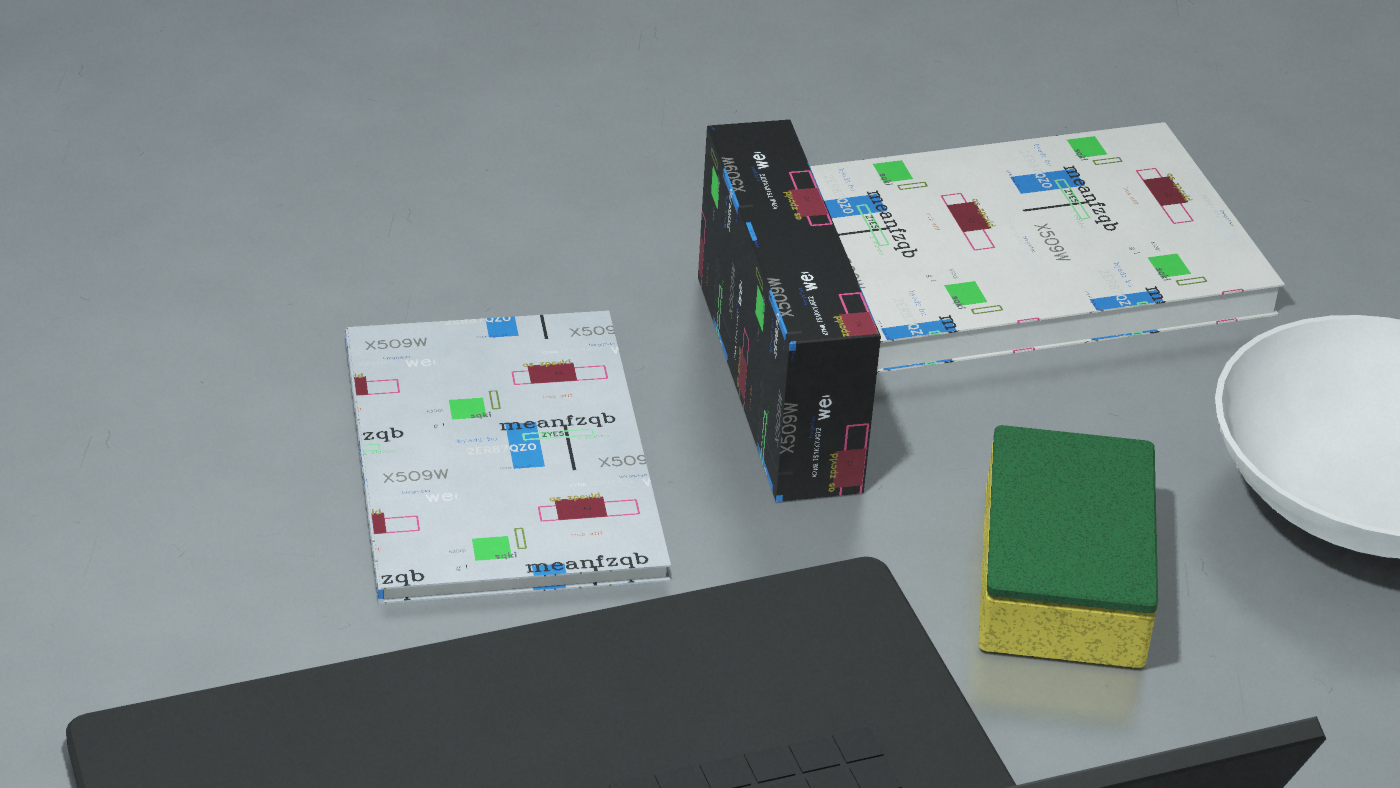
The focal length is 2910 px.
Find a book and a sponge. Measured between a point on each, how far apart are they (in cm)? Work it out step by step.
Book: at (501, 458), depth ≈ 131.0 cm
Sponge: at (1069, 547), depth ≈ 123.7 cm
Gap across the image ≈ 24.9 cm
Depth gap = 131.0 − 123.7 = 7.3 cm
Distance = √(gap across the image² + depth gap²) = √(24.9² + 7.3²) = 25.9 cm
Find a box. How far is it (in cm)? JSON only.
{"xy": [787, 311], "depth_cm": 127.0}
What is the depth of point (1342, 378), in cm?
137.2
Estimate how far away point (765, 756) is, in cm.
116.7
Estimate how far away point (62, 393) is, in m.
1.345
